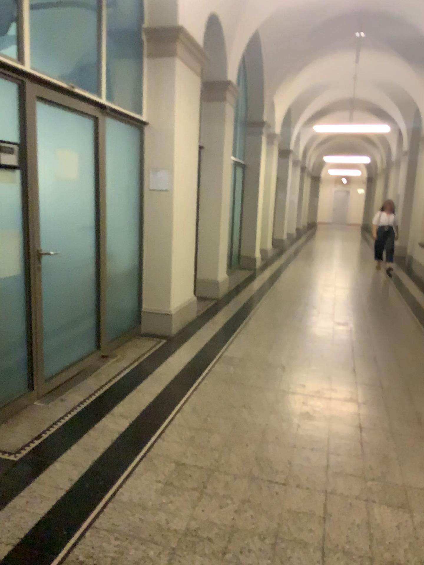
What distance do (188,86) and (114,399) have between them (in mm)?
3229

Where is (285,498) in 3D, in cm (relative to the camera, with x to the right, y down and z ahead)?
(37, 112, 232)

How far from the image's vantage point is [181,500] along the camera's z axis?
7.43ft

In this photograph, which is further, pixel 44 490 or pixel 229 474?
pixel 229 474

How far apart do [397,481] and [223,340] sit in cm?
255

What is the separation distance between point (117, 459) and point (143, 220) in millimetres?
2722

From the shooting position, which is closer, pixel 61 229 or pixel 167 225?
pixel 61 229

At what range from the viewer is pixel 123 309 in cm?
459

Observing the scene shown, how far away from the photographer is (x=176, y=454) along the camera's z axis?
8.77 ft

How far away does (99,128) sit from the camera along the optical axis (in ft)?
12.5

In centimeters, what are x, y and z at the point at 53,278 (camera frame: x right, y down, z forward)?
(-115, 1, 337)

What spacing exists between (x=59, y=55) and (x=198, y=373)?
8.71 feet

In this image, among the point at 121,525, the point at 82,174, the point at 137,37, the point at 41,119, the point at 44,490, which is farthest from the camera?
the point at 137,37

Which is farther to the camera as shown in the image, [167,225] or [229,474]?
[167,225]

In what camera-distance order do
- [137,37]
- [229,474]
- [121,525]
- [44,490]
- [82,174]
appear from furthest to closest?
1. [137,37]
2. [82,174]
3. [229,474]
4. [44,490]
5. [121,525]

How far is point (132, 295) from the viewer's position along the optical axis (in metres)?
4.73

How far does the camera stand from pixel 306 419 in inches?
125

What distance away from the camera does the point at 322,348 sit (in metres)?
4.73

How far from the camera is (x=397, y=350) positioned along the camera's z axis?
4.75 metres

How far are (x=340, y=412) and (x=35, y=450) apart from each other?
2.05 metres

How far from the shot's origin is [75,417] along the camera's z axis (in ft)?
10.1

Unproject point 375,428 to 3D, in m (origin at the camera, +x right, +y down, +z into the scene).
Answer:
(1.11, 1.02, 3.11)

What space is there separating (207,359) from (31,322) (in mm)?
1744
